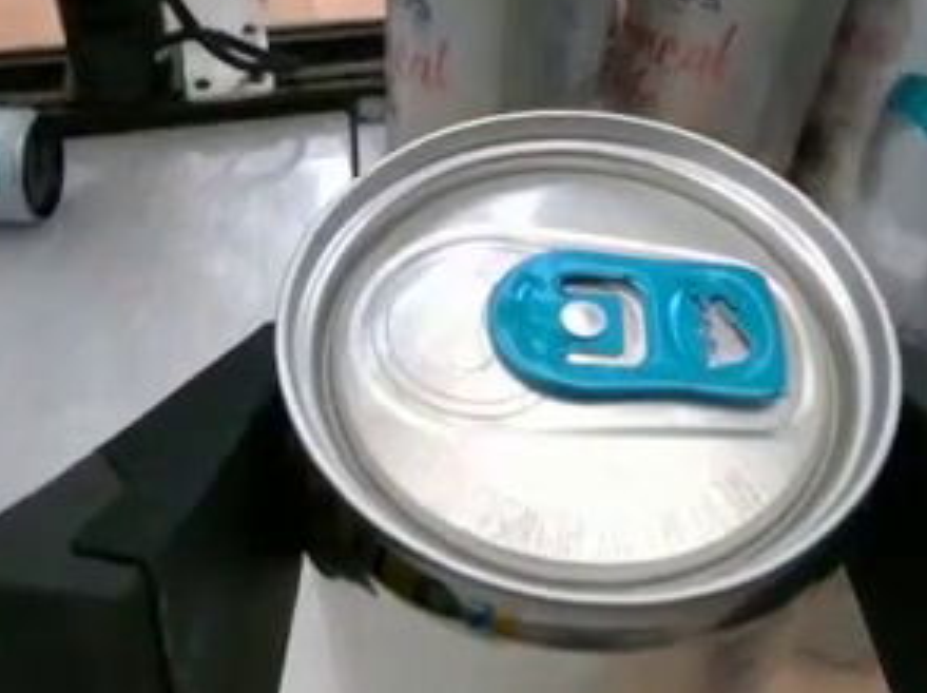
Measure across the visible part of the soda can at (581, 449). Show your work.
Real size: about 4.6 cm
Edges: (308, 449), (887, 449)
Apparent size = 887 - 308 = 579 px
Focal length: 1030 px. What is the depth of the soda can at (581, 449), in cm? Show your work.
Distance = focal length * real size / apparent size = 1030 * 4.6 / 579 = 8.2 cm
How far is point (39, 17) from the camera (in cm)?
66.9
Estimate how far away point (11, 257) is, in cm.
51.9
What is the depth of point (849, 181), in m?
0.177
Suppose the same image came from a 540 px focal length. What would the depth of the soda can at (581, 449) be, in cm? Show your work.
Distance = focal length * real size / apparent size = 540 * 4.6 / 579 = 4.3 cm
